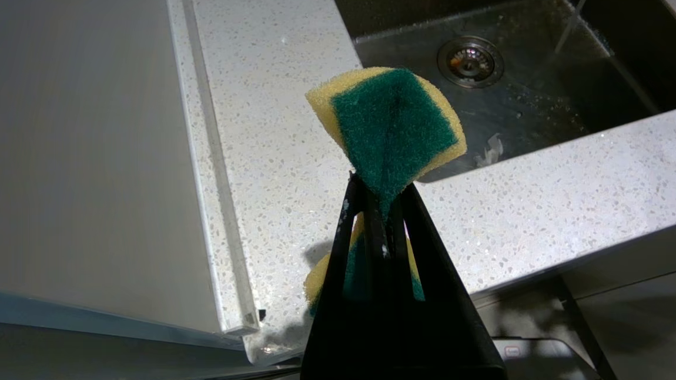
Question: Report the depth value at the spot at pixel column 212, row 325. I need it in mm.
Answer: 225 mm

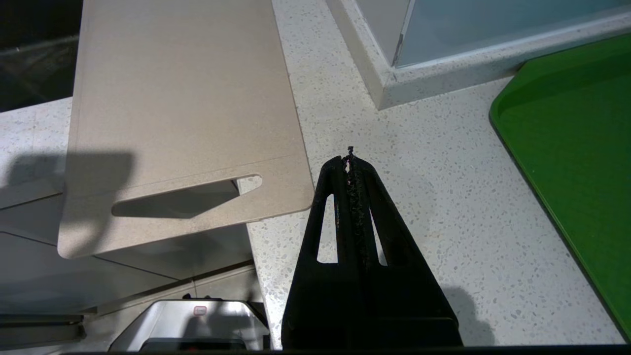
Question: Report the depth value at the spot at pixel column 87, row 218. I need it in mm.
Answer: 301 mm

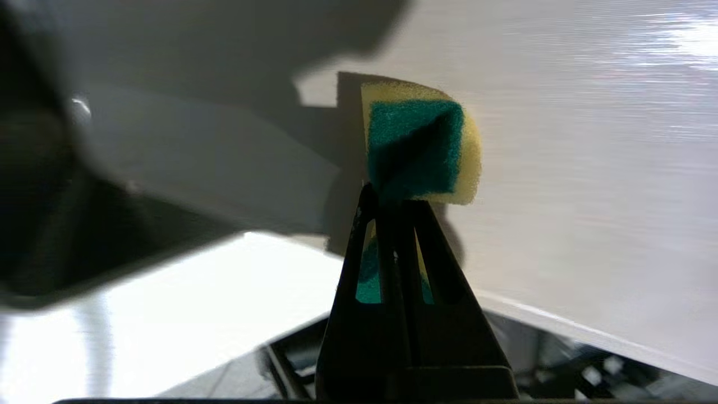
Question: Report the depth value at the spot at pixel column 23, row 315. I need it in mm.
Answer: 188 mm

